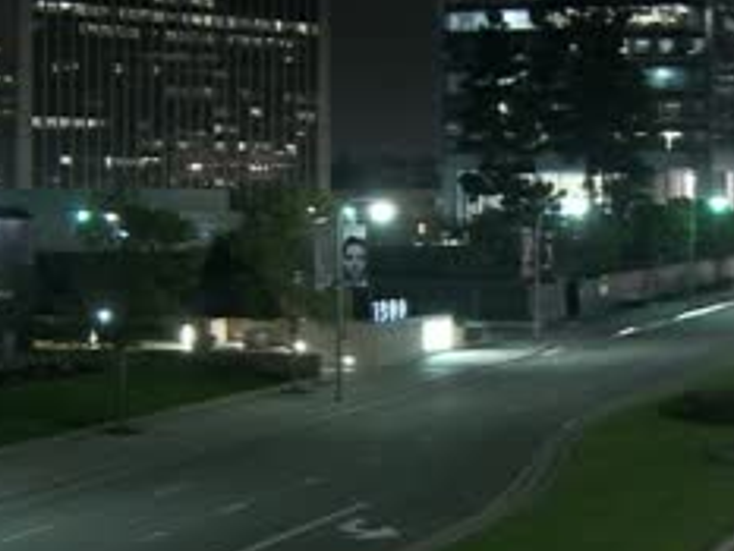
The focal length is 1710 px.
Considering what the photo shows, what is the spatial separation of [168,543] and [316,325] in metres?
36.1

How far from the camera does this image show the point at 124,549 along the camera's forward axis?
3416 centimetres

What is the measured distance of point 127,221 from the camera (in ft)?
206

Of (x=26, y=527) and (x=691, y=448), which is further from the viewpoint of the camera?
(x=691, y=448)

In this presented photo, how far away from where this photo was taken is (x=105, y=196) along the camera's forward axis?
66.4m

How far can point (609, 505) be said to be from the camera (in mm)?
37028

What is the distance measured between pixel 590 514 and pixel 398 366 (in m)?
36.7

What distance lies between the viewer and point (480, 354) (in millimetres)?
77570

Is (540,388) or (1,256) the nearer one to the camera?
(540,388)

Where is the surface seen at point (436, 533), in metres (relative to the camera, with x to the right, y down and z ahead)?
(1.39, 5.11, 34.30)

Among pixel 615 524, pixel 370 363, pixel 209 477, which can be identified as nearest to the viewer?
pixel 615 524

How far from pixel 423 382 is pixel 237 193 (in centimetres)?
1148

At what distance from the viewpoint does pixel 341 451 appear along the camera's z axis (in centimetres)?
4812

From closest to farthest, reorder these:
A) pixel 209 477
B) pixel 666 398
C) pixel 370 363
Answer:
1. pixel 209 477
2. pixel 666 398
3. pixel 370 363

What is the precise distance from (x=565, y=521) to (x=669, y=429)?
15.3m

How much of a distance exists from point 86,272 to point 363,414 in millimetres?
17529

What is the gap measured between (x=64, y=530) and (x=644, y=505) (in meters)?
12.1

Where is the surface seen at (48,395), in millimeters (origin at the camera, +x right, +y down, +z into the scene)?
(-10318, 3876, 58119)

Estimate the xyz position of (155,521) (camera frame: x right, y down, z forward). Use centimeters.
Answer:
(-441, 519, 3751)

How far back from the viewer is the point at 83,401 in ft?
190

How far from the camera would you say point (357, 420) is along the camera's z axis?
182 feet

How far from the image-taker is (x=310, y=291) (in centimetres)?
6854

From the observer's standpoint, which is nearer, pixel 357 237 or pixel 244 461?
pixel 244 461
